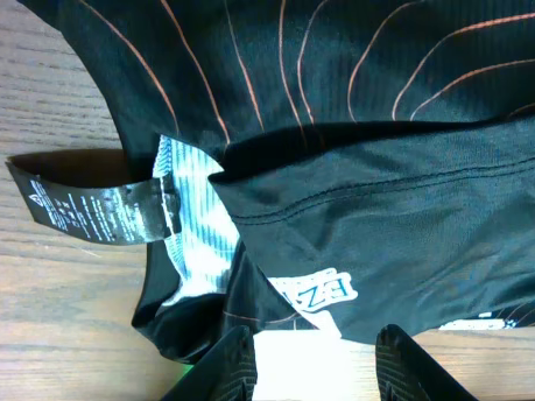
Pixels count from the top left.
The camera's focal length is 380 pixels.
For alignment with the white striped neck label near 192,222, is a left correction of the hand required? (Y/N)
Y

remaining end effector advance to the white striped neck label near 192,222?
6.5 cm

